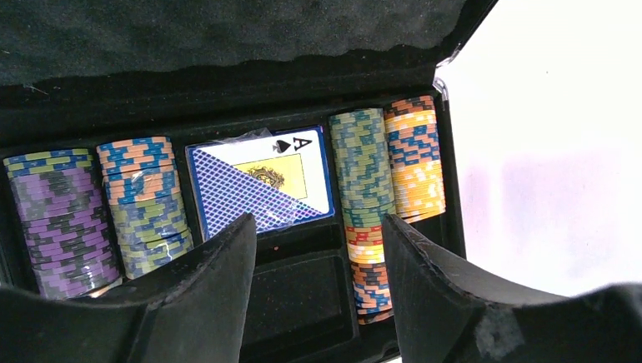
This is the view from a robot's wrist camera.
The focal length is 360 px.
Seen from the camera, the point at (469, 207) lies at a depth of thirty-three centimetres.
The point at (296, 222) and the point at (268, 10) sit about fourteen centimetres from each other.
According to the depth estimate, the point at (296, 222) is twenty-five centimetres from the camera.
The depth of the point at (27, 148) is nineteen centimetres.
